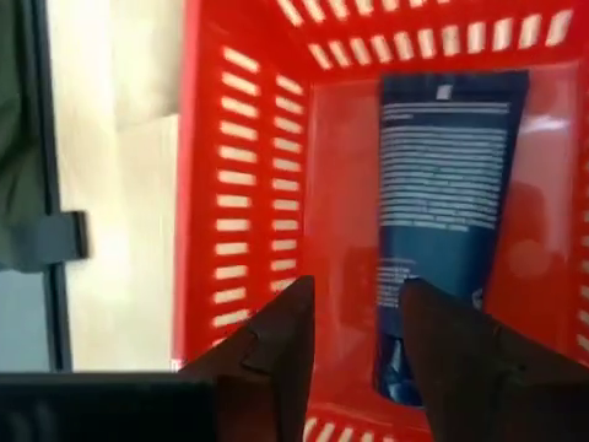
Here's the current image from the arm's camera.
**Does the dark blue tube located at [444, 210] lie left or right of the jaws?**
The answer is right.

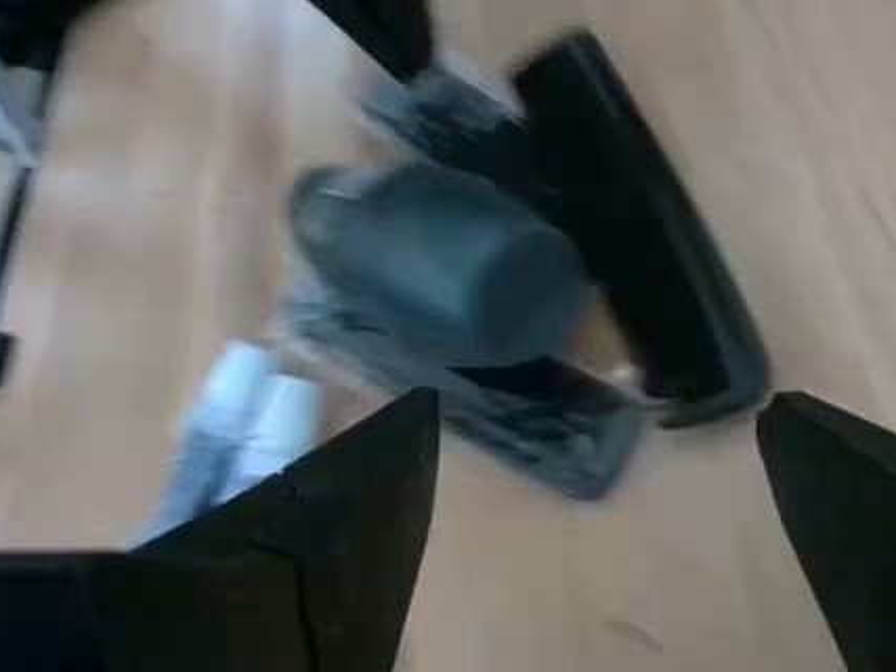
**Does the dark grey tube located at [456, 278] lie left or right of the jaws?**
The answer is left.

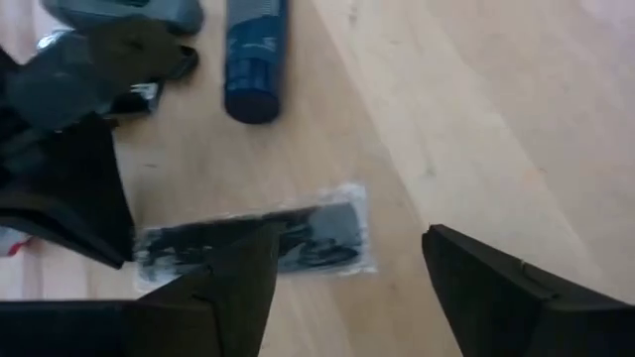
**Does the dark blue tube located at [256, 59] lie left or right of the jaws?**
The answer is left.

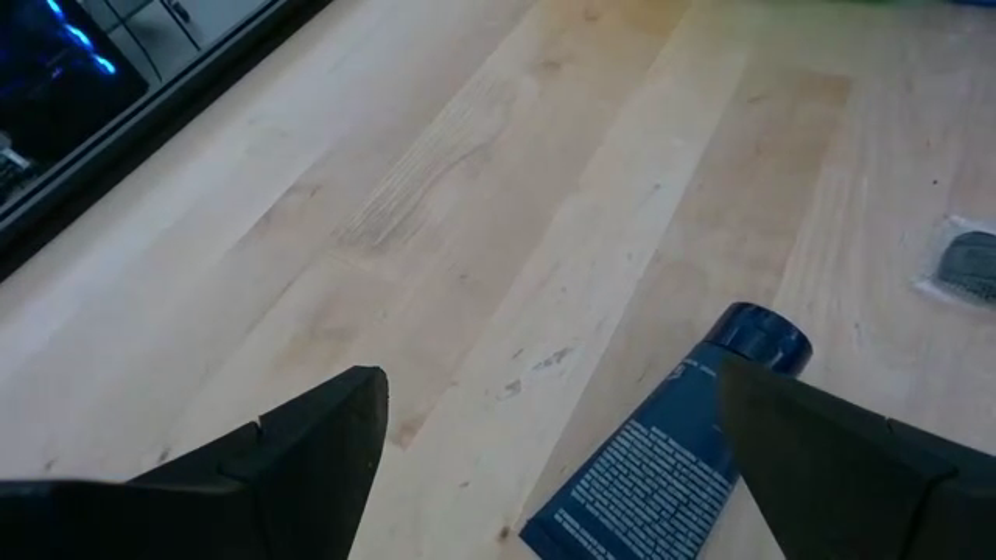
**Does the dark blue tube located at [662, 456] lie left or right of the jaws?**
The answer is right.

